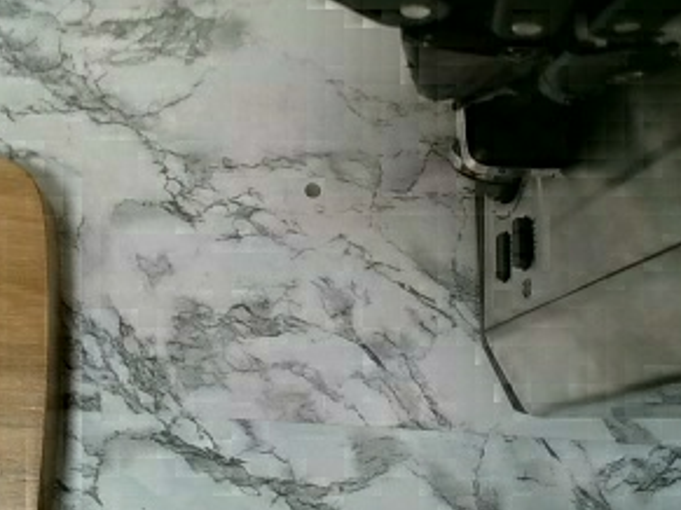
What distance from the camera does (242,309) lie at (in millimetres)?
259

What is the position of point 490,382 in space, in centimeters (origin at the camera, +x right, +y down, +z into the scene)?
(5.5, 4.7, 26.6)

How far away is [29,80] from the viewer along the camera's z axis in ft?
0.89

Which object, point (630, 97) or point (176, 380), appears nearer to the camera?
point (630, 97)

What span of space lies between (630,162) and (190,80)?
0.18 meters

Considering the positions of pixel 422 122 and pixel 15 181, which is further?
pixel 422 122

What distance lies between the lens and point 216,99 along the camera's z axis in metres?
0.28

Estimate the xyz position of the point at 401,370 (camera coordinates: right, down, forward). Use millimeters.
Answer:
(22, 42, 262)

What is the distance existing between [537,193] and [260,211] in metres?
0.11

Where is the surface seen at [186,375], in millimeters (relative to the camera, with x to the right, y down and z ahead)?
(-53, 41, 250)

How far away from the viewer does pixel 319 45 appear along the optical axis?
29.2 cm

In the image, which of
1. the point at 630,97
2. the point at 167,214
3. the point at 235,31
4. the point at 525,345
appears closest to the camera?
the point at 630,97

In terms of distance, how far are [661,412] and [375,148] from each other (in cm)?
14.9

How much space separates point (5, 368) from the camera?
22.4 centimetres

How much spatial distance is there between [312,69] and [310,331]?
106 mm

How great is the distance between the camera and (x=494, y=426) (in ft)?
0.86

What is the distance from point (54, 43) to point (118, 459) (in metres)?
0.15

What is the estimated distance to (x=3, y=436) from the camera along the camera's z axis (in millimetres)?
220

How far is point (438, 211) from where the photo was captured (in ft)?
0.92

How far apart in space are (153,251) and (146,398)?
5.1 centimetres

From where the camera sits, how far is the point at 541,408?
222mm

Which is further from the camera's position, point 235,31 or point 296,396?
point 235,31

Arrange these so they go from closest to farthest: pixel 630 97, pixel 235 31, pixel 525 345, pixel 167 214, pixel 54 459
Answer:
pixel 630 97 < pixel 525 345 < pixel 54 459 < pixel 167 214 < pixel 235 31
